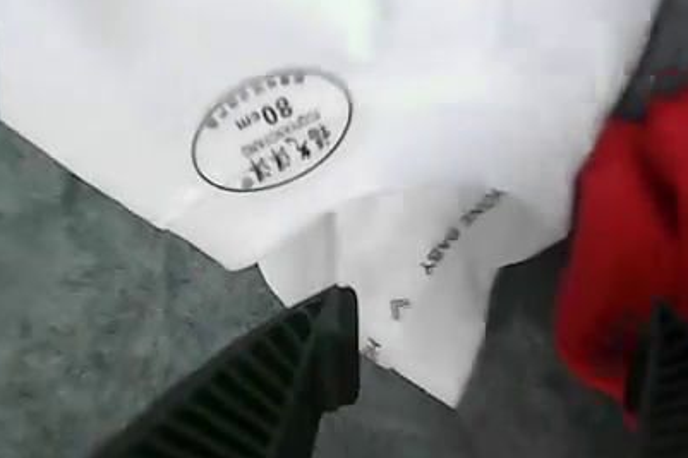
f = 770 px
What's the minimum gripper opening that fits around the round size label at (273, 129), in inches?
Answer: 1 inch wide.
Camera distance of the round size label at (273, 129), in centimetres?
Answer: 18 centimetres or so.
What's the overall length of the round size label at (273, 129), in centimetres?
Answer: Roughly 4 centimetres at its longest.
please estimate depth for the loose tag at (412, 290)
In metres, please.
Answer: I'd estimate 0.18 metres.
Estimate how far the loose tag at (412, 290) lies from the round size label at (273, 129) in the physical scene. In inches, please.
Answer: I get 2 inches.
